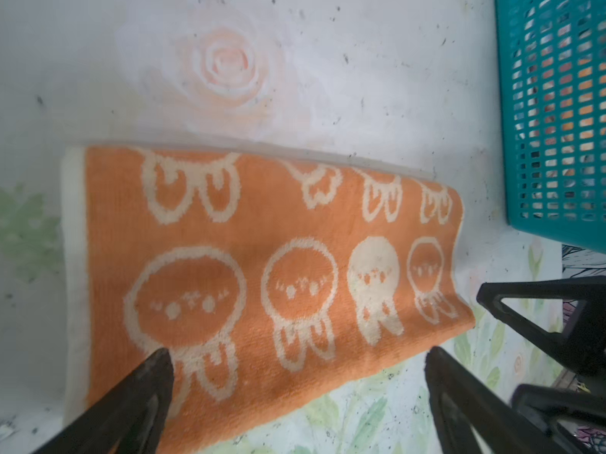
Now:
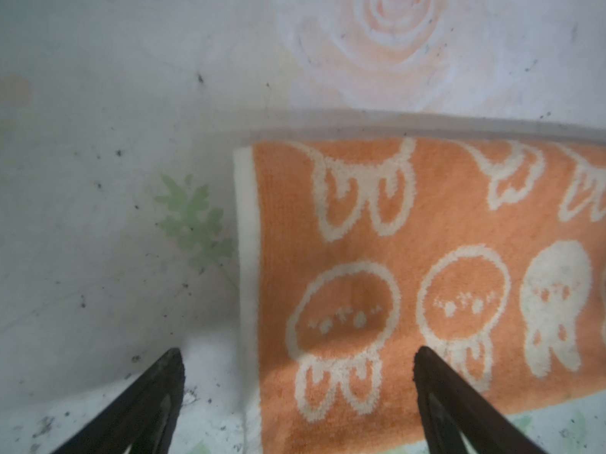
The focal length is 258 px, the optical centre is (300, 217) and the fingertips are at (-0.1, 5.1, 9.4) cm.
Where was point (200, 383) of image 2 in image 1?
[21, 411]
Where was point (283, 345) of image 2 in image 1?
[121, 326]
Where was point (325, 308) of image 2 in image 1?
[170, 291]
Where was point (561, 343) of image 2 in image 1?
[386, 316]
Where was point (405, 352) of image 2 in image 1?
[256, 333]
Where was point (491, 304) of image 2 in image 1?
[325, 287]
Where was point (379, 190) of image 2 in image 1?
[207, 182]
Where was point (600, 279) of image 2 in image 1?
[406, 266]
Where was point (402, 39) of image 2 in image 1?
[235, 92]
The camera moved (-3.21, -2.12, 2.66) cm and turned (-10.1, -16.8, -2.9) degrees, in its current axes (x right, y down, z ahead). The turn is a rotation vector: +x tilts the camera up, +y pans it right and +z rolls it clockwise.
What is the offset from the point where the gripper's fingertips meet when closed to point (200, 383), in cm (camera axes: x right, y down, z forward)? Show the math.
Match in image 1: (21, 411)
Lens distortion: small
Corrected for the turn = (21, 411) rotated by (10.1, 16.8, 2.9) degrees = (158, 309)
Shift in y = 309 - 383 = -74 px
Pixels from centre = 309 - 217 = 92 px
Depth = (focal length * move down - pixels from centre * move ahead) / shift = (258 * (-2.12) - 92 * 2.66) / (-74) = (-546.96 - 244.72) / (-74) = -791.68 / (-74) = 10.7 cm
Right of the camera ~ -4.2 cm
Down from the camera ~ 6.5 cm
Offset = (right, down, depth) - fingertips = (-4.2, 6.5, 10.7) - (-0.1, 5.1, 9.4) = (-4.1, 1.4, 1.3) cm
Between the fingers? no
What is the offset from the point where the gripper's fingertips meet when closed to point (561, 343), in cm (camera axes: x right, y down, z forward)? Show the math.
Match in image 1: (386, 316)
Lens distortion: small
Corrected for the turn = (386, 316) rotated by (10.1, 16.8, 2.9) degrees = (469, 284)
Shift in x = 469 - 561 = -92 px
Pixels from centre = 469 - 300 = 169 px
Depth = (focal length * move right - pixels from centre * move ahead) / shift = (258 * (-3.21) - 169 * 2.66) / (-92) = (-828.18 - 449.54) / (-92) = -1277.72 / (-92) = 13.9 cm
Right of the camera ~ 14.1 cm
Down from the camera ~ 6.4 cm
Offset = (right, down, depth) - fingertips = (14.1, 6.4, 13.9) - (-0.1, 5.1, 9.4) = (14.2, 1.3, 4.5) cm
Between the fingers? no
